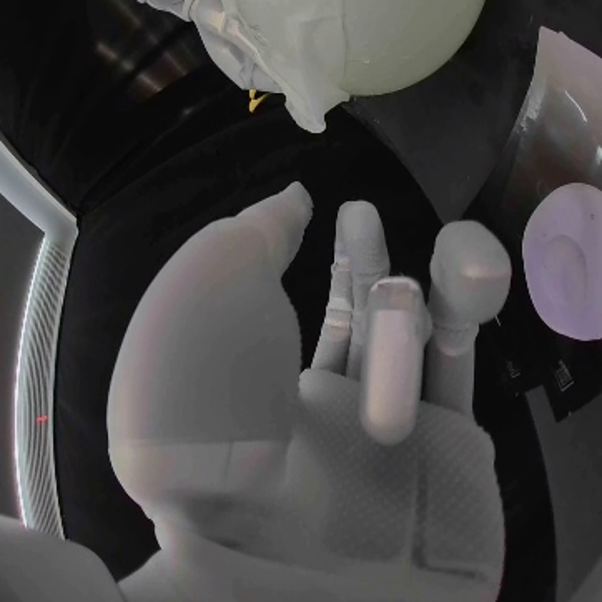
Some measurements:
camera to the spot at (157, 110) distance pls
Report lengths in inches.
30.9 in
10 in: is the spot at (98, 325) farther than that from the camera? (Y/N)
Y
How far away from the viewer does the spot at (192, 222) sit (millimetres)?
742 mm
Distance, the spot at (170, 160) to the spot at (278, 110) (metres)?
0.541 m
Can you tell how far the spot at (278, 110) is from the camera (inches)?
31.5 in
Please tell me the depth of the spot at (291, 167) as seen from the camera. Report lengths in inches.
27.8 in
